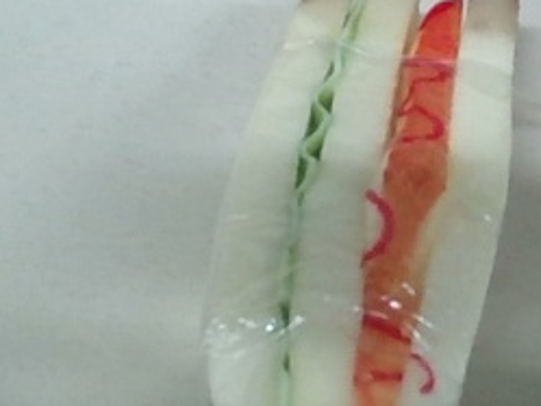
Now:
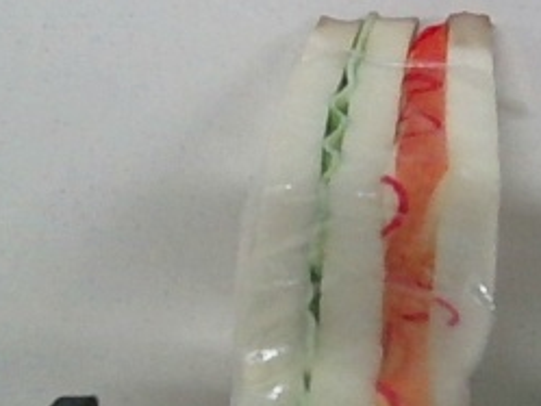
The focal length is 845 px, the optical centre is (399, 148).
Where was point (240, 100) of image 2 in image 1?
hidden
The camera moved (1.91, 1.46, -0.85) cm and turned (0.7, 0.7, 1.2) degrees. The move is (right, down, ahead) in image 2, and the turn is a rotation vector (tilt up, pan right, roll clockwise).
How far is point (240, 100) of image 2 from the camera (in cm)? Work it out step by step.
Match in image 1: hidden, so can't triangulate
Depth ≈ 22.4 cm
